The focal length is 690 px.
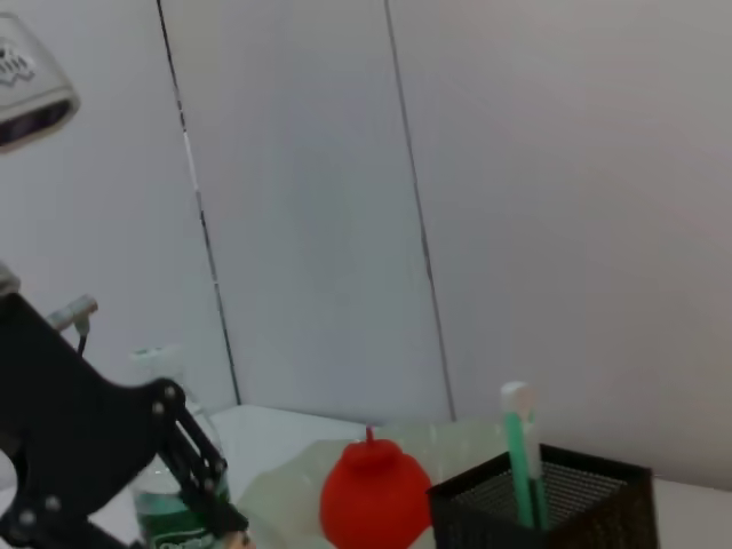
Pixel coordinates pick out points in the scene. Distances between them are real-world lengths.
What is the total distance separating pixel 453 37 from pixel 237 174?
392 mm

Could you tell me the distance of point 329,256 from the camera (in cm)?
80.9

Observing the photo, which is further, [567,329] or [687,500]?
[567,329]

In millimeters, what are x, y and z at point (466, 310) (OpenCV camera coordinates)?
(90, 34, 675)

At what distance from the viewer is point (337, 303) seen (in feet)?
2.677

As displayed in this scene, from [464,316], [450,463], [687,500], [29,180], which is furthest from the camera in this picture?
[29,180]

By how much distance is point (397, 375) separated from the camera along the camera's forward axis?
767mm

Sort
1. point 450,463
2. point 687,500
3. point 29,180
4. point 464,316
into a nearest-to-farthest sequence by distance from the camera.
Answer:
1. point 687,500
2. point 450,463
3. point 464,316
4. point 29,180

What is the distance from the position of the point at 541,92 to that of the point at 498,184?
8.8 cm

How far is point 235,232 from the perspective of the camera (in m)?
0.945

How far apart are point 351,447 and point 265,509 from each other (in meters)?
0.075

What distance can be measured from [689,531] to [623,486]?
0.676 ft

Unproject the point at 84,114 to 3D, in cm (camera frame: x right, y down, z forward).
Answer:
(-36.9, -20.6, 89.1)

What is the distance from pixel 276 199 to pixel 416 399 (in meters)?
0.305

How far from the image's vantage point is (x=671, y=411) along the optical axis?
1.786 ft

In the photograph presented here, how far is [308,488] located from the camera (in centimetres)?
54.1

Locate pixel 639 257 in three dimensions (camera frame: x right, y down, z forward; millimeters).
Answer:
(205, -14, 538)

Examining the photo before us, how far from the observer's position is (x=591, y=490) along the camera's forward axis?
33.0 cm

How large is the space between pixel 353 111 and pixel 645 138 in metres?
0.317

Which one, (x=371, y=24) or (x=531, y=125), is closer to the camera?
(x=531, y=125)

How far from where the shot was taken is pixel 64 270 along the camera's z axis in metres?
0.870

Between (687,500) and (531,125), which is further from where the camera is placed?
(531,125)

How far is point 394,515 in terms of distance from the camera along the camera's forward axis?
47.6 centimetres
